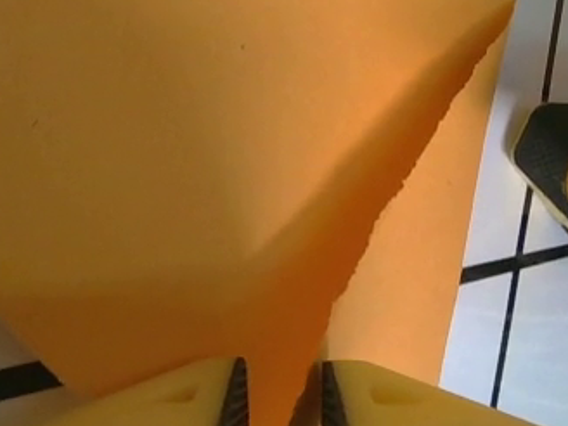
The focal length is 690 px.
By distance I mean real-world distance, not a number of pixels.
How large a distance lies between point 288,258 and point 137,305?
0.03 m

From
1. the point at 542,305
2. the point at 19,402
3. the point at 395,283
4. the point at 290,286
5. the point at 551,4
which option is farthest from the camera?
the point at 542,305

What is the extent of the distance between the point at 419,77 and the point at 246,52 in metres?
0.04

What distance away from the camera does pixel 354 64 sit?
0.11 metres

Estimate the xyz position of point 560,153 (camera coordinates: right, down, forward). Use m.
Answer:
(0.059, -0.013, 0.147)

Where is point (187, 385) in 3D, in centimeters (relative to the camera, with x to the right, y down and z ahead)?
(-1.2, 2.1, 8.5)

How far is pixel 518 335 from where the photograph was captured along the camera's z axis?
7.17 inches

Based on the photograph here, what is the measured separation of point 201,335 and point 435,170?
0.06m

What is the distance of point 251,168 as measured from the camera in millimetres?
99

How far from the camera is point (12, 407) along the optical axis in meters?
0.08

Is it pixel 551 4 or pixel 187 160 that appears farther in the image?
pixel 551 4

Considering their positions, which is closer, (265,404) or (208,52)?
(208,52)

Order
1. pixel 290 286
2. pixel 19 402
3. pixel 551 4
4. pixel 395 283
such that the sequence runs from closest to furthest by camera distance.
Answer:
1. pixel 19 402
2. pixel 290 286
3. pixel 395 283
4. pixel 551 4

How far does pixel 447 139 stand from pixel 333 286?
0.04 metres

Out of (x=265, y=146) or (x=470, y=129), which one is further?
(x=470, y=129)

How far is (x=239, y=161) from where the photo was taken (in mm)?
97

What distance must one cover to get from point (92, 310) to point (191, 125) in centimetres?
2.6

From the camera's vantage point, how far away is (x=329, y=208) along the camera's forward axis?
4.43 inches

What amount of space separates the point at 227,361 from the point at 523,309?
11.4cm

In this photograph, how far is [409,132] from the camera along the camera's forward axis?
124mm

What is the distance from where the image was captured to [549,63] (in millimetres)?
162

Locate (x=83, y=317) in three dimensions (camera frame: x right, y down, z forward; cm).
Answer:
(-2.4, 1.3, 8.5)

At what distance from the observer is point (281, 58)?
98 mm
